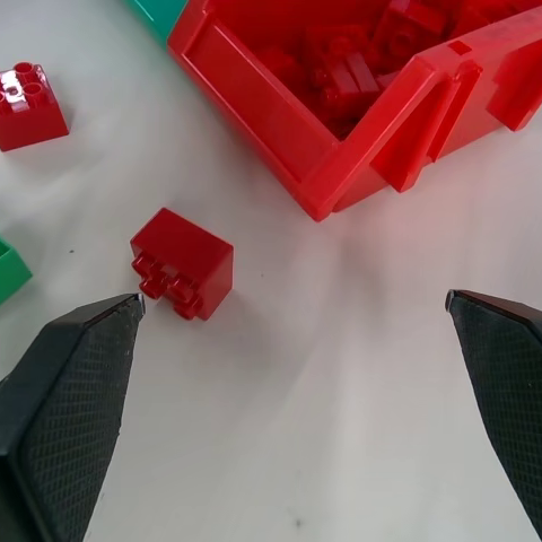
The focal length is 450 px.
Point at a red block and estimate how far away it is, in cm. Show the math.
Location: (184, 264)
Opposite edges: (135, 237), (226, 293)
Apparent size = √((226 − 135)² + (293 − 237)²) = 107 px
Actual size ≈ 3.9 cm
Depth = focal length × actual size ÷ apparent size = 450 × 3.9 ÷ 107 = 16.4 cm
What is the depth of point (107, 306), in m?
0.087
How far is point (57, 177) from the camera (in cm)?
20.3
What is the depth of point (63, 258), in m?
0.180
